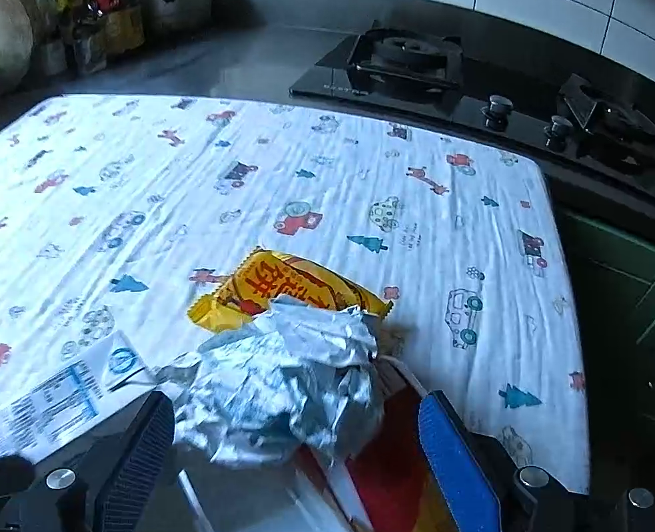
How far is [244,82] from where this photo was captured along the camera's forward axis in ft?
1.99

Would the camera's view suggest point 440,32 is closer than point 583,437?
No

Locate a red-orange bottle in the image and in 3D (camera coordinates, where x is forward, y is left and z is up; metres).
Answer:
(402, 504), at (0.133, -0.030, -0.088)

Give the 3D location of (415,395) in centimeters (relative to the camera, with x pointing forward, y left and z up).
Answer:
(16.6, -3.8, -5.5)

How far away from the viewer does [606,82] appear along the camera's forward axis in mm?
754

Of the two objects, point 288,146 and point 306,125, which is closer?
point 288,146

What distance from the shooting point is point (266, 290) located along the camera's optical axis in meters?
0.23

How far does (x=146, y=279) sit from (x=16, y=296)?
11.9 cm

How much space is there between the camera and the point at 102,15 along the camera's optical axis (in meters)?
0.65

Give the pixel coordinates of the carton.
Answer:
(54, 411)

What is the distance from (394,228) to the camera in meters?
0.34

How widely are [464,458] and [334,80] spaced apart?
2.096ft

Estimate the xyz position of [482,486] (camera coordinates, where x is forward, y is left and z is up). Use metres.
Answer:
(0.075, -0.034, -0.047)

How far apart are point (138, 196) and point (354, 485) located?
1.067ft

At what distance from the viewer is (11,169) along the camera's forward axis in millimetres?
400

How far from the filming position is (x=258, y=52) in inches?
29.00

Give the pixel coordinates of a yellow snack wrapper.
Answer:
(288, 290)

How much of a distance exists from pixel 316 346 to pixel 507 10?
3.185ft

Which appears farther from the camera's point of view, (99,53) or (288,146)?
(99,53)

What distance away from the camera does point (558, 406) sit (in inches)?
9.17

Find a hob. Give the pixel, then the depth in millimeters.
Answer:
(402, 58), 665 millimeters
